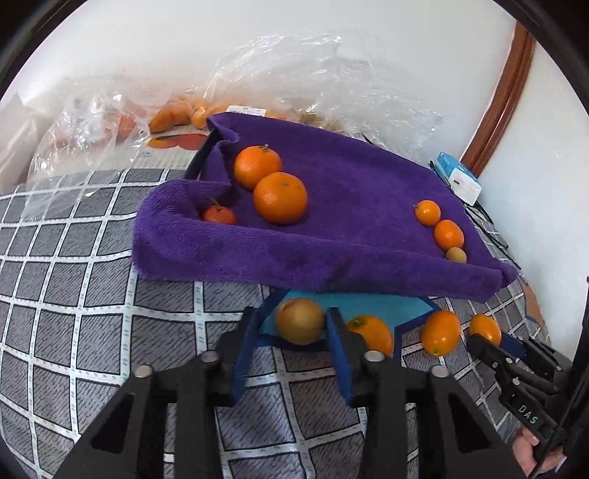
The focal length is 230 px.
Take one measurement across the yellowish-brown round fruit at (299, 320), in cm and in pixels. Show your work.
Physical size ≈ 2.5 cm
Edge pixels: (299, 297), (299, 345)
Apparent size = 345 − 297 = 48 px
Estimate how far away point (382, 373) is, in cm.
6.6
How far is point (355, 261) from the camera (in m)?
0.133
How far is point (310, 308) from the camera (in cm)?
11.3
